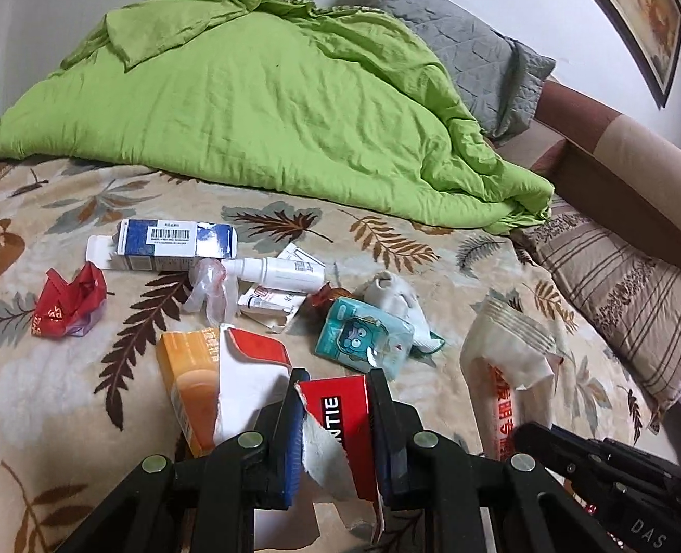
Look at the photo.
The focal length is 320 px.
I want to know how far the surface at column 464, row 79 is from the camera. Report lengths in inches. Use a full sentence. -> The estimated depth of the surface at column 464, row 79 from the camera is 30 inches.
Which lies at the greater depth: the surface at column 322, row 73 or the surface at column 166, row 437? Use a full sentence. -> Comparing how far the surface at column 322, row 73 and the surface at column 166, row 437 are from the camera, the farther is the surface at column 322, row 73.
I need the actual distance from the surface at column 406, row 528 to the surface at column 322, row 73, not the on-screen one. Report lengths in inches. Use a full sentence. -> The distance separating the surface at column 406, row 528 and the surface at column 322, row 73 is roughly 29 inches.
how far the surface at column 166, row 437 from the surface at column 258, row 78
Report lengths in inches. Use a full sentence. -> The distance from the surface at column 166, row 437 to the surface at column 258, row 78 is 22 inches.
